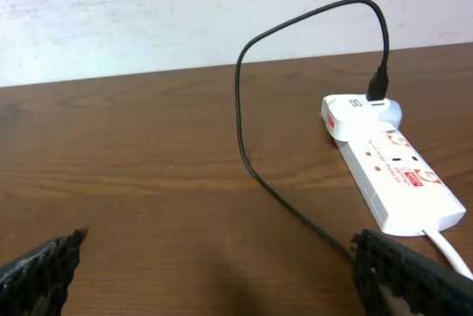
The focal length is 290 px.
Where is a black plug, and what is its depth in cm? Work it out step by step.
Pixel: (379, 80)
Edges: (374, 100), (383, 66)
Size in pixels = sqrt((383 - 374)^2 + (100 - 66)^2) = 35 px
Physical size: about 3.4 cm
Distance from the camera = focal length * physical size / size in pixels = 290 * 3.4 / 35 = 28.2 cm
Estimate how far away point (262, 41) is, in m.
0.545
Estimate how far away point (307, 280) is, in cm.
21.7
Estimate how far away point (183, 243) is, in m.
0.258
